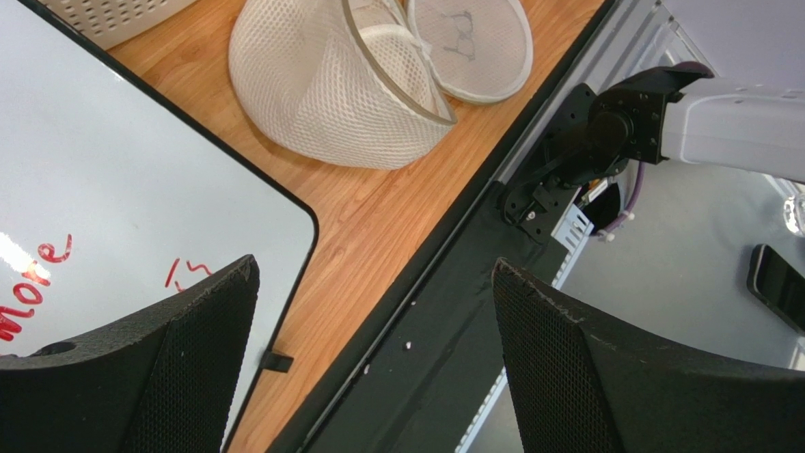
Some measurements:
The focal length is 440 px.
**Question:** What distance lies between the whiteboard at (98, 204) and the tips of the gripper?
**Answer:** Around 165 mm to the whiteboard.

